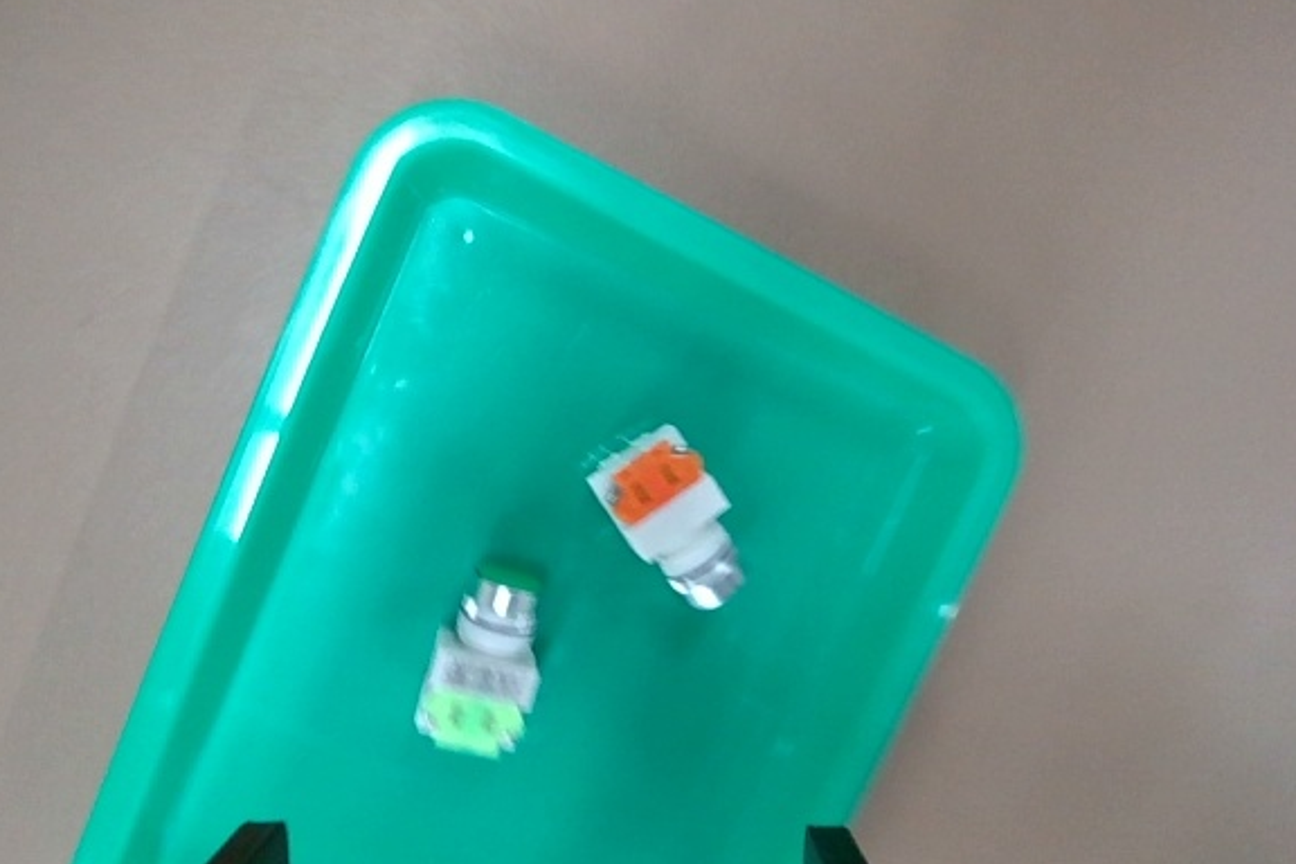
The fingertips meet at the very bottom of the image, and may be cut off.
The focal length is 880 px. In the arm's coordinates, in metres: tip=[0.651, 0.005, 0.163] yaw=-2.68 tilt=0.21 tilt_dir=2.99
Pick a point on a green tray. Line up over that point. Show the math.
Green tray: pixel (511, 311)
Where the gripper would land: (504, 605)
Gap right in the image ≈ 0.008 m
Gap up in the image ≈ 0.102 m
Image right, in the arm's axes = (cos(yaw), sin(yaw)) = (cos(-2.68), sin(-2.68)) = (-0.895, -0.445)
Image up, in the arm's axes = (-sin(yaw), cos(yaw)) = (0.445, -0.895)
Move = gap right × image right + gap up × image up = 0.008 × (-0.895, -0.445) + 0.102 × (0.445, -0.895) = (0.038, -0.095) m
Target = tip + move = (0.651, 0.005) + (0.038, -0.095) = (0.689, -0.090) m
Length of the move = √(0.038² + (-0.095)²) = 0.102 m
Lined up to begin with (within 0.02 m)? 0.102 ≥ 0.02, so no
